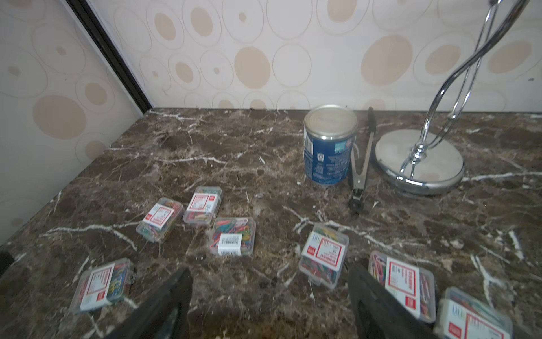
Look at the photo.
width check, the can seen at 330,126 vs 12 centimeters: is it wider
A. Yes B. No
B
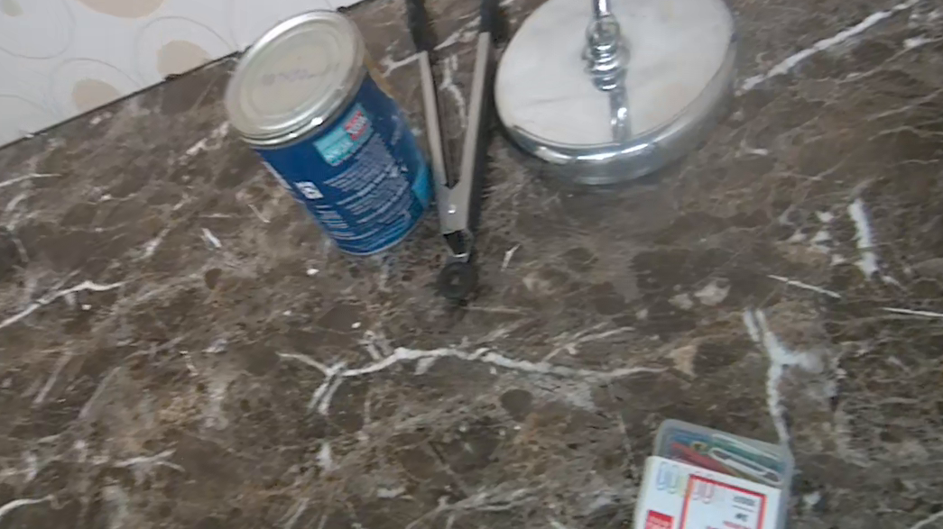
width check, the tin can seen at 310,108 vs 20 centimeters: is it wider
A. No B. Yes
A
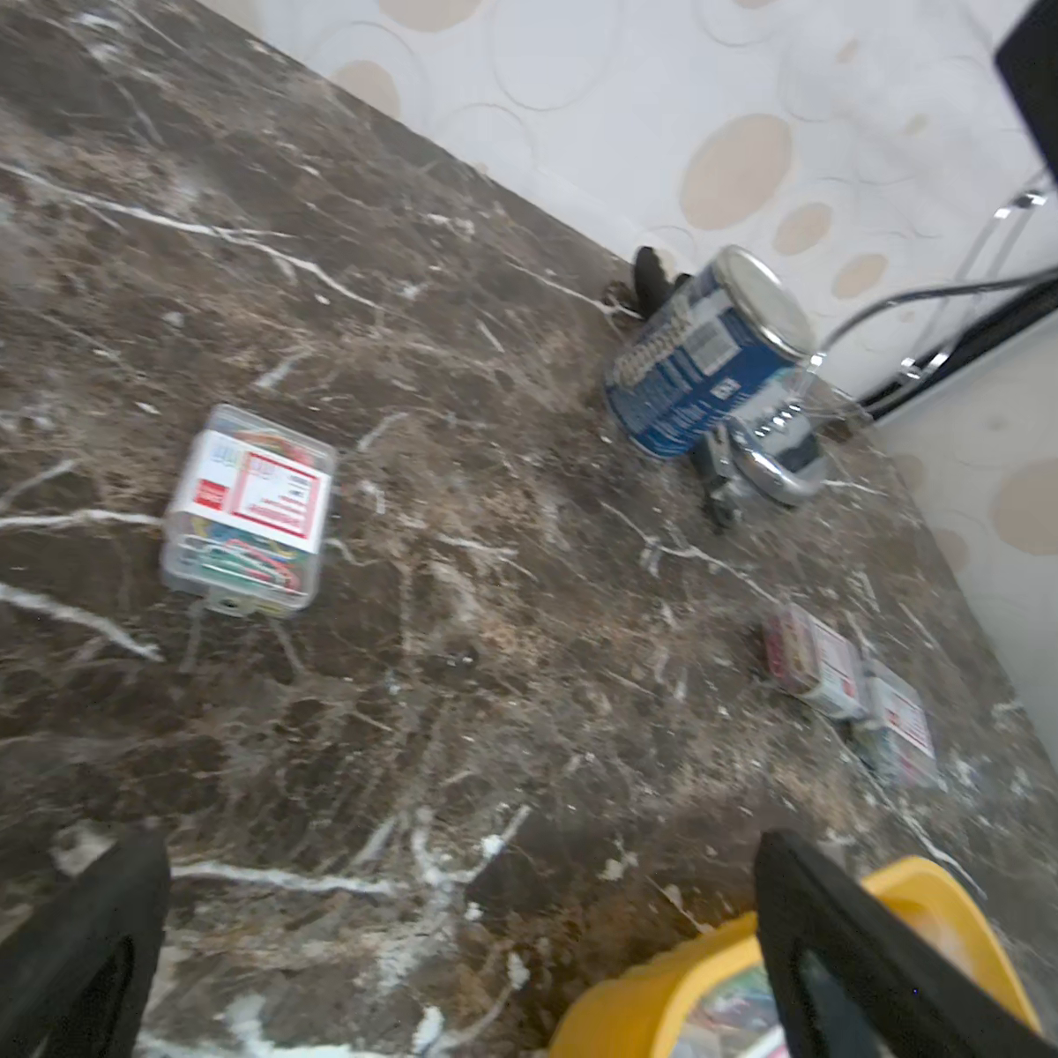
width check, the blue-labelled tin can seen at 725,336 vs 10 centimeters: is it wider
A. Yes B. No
B
